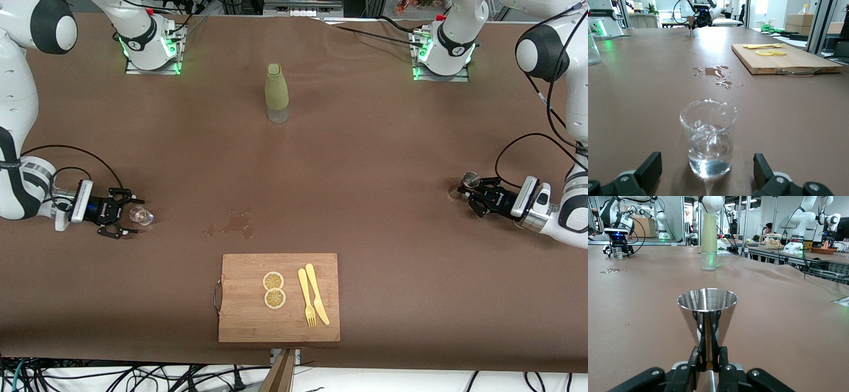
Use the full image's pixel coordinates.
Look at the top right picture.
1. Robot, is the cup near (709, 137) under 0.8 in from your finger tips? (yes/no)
no
